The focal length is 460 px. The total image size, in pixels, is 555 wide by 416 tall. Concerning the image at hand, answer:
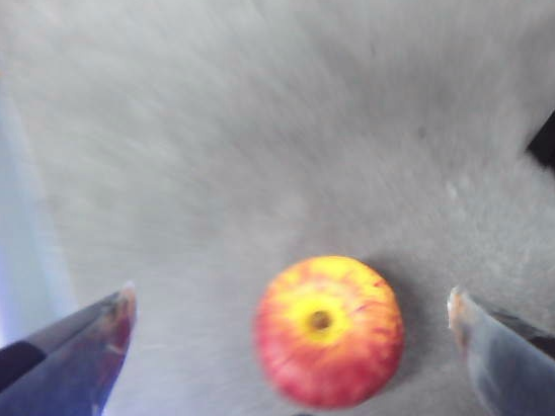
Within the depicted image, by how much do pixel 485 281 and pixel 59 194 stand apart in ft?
0.884

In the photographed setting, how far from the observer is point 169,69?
12.95 inches

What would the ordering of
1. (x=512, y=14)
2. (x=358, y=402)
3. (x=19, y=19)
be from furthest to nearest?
(x=19, y=19), (x=512, y=14), (x=358, y=402)

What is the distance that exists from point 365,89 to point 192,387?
208mm

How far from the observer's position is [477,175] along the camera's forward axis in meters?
0.265

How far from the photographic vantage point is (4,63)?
0.358 meters

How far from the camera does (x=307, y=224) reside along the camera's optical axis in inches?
10.72

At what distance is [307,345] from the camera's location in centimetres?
19.0

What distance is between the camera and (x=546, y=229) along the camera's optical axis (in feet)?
0.814

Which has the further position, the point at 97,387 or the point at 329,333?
the point at 329,333

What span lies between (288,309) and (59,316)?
0.160 m

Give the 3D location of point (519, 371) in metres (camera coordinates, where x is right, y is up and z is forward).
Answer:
(0.044, -0.030, 0.082)

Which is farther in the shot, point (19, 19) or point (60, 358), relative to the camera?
point (19, 19)

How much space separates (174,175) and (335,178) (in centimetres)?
10.5

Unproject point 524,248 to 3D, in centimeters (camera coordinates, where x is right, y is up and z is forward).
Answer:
(13.6, -2.2, 24.7)

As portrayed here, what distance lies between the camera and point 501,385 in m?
0.086

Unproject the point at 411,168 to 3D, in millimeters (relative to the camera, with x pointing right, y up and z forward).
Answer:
(81, 24, 273)

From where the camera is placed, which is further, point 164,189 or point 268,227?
point 164,189

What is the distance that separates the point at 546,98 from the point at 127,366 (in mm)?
278

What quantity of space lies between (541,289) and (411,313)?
0.227ft

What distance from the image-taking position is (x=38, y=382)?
0.070m

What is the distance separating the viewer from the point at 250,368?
0.250 meters

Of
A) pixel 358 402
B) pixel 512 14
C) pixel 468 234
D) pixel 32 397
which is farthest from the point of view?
pixel 512 14
